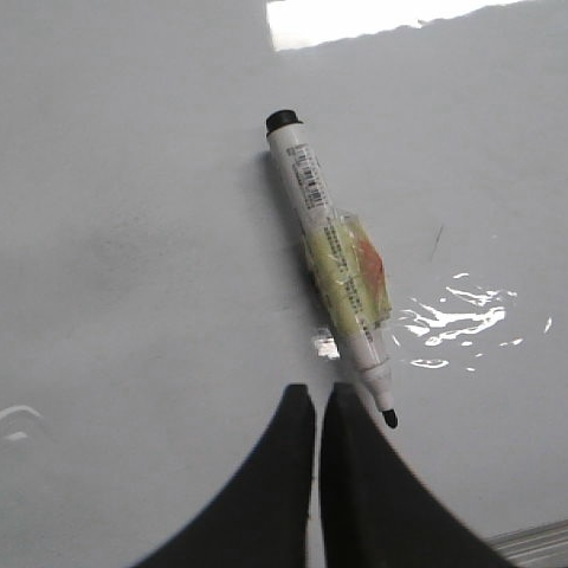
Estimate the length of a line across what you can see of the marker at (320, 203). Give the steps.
True span ≈ 11.0 cm
Edges: (282, 110), (390, 374)
Apparent span = √((390 - 282)² + (374 - 110)²) = 285 px
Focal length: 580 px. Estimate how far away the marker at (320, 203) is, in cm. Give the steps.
Distance from the camera = focal length × true span / apparent span = 580 × 11.0 / 285 = 22.4 cm
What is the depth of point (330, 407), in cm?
10.2
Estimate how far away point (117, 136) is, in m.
0.248
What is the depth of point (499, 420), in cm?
25.1
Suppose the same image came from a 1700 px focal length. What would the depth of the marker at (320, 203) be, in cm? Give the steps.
Distance from the camera = focal length × true span / apparent span = 1700 × 11.0 / 285 = 65.6 cm
